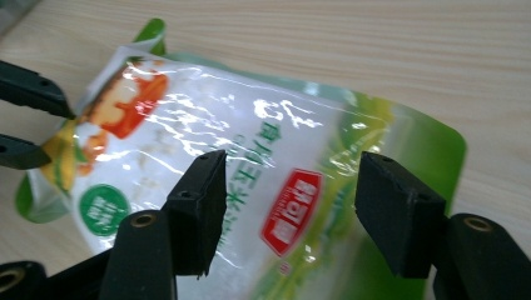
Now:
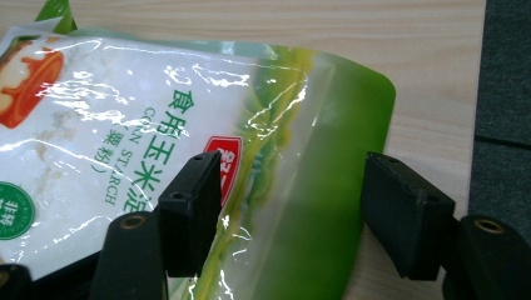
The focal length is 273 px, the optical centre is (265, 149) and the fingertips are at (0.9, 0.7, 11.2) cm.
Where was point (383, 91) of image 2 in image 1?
[454, 145]
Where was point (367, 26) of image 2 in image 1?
[438, 81]
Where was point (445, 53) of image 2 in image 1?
[515, 115]
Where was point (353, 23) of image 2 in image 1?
[425, 76]
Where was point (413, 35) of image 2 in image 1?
[484, 95]
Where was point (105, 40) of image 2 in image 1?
[205, 69]
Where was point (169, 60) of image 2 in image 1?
[262, 94]
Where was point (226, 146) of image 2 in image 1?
[308, 179]
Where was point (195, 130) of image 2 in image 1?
[280, 161]
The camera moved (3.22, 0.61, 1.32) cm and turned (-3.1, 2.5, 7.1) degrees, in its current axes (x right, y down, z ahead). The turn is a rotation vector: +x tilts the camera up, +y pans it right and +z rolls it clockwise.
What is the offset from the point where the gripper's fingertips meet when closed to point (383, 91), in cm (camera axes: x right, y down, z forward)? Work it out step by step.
In image 1: (454, 145)
Lens distortion: small
Without the rotation = (454, 145) rotated by (3.1, -2.5, -7.1) degrees = (435, 108)
Disparity in x = 435 - 383 = 52 px
Pixels from centre = 435 - 265 = 170 px
Depth = (focal length × move right - pixels from centre × move ahead) / disparity = (273 × 3.22 - 170 × 1.32) / 52 = (879.06 - 224.4) / 52 = 654.66 / 52 = 12.6 cm
Right of the camera = (x - centre x) × depth / focal length = (383 - 265) × 12.6 / 273 = 5.4 cm
Down from the camera = (y - centre y) × depth / focal length = (91 - 149) × 12.6 / 273 = -2.7 cm
From the fingertips = (right, down, depth) - fingertips = (5.4, -2.7, 12.6) - (0.9, 0.7, 11.2) = (4.5, -3.4, 1.4) cm
Between the fingers? no
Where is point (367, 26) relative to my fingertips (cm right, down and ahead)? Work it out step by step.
In image 1: (438, 81)
Lens distortion: small
Without the rotation = (438, 81) rotated by (3.1, -2.5, -7.1) degrees = (414, 47)
Disparity in x = 414 - 367 = 47 px
Pixels from centre = 414 - 265 = 149 px
Depth = (focal length × move right - pixels from centre × move ahead) / disparity = (273 × 3.22 - 149 × 1.32) / 47 = (879.06 - 196.68) / 47 = 682.38 / 47 = 14.5 cm
Right of the camera = (x - centre x) × depth / focal length = (367 - 265) × 14.5 / 273 = 5.4 cm
Down from the camera = (y - centre y) × depth / focal length = (26 - 149) × 14.5 / 273 = -6.5 cm
From the fingertips = (right, down, depth) - fingertips = (5.4, -6.5, 14.5) - (0.9, 0.7, 11.2) = (4.5, -7.2, 3.3) cm
Between the fingers? no
